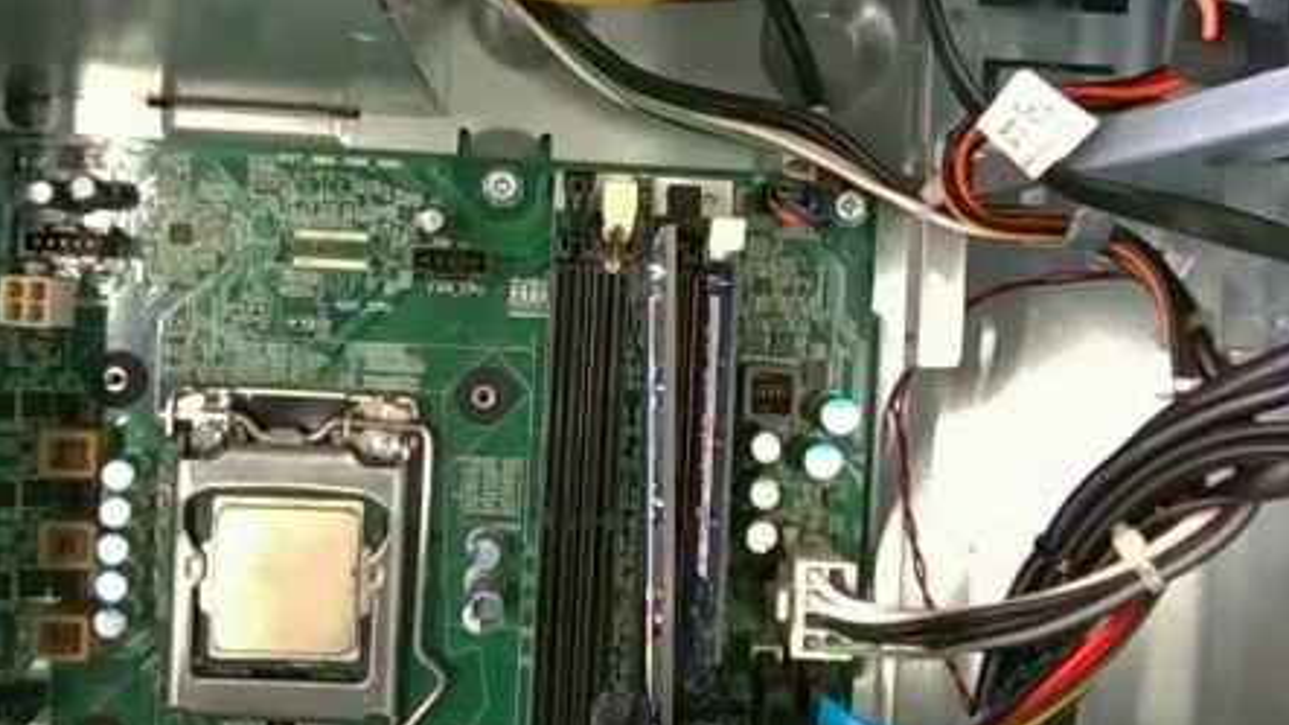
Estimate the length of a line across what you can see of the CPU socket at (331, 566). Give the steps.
True span ≈ 4.9 cm
Endpoints: (171, 568), (421, 566)
Apparent span = √((421 − 171)² + (568 − 566)²) = 250 px
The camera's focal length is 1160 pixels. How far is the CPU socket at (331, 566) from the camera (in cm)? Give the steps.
Distance = focal length × true span / apparent span = 1160 × 4.9 / 250 = 22.7 cm
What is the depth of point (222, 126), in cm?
24.1
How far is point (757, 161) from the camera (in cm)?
24.4
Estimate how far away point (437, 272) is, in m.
0.232
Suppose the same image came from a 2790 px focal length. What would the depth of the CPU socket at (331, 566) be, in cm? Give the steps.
Distance = focal length × true span / apparent span = 2790 × 4.9 / 250 = 54.7 cm
